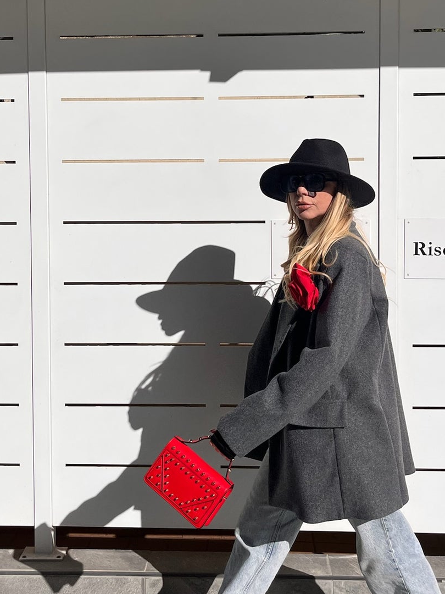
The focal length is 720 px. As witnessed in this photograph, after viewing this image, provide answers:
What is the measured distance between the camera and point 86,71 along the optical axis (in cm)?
344

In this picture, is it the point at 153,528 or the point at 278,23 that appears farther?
the point at 153,528

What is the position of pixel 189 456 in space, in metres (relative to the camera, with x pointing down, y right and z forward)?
(0.59, -0.13, 2.76)

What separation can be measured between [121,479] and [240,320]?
102 centimetres

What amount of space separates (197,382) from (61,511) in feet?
3.19

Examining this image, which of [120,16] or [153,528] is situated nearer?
[120,16]

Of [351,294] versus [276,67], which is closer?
[351,294]

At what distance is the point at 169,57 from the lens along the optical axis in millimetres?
3433

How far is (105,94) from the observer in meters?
3.46

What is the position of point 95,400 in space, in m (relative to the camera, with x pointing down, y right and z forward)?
(0.51, -0.64, 3.70)

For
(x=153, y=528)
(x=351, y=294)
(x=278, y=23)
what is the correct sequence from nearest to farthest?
(x=351, y=294), (x=278, y=23), (x=153, y=528)

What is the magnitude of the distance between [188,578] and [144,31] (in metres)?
2.66

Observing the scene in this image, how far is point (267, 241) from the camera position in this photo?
11.6ft

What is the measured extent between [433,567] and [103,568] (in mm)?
1618

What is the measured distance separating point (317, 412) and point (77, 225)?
1.61 metres

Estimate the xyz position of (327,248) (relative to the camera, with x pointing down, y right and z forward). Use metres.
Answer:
(-0.18, 0.38, 2.61)

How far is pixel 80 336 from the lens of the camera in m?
3.64

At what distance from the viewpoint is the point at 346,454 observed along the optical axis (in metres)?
2.66

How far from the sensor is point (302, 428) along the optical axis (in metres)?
2.68

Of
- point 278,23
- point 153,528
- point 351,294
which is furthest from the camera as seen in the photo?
point 153,528

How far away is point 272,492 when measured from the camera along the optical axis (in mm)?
2760

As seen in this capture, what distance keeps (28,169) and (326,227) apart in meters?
1.65

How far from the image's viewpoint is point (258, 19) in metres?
3.39
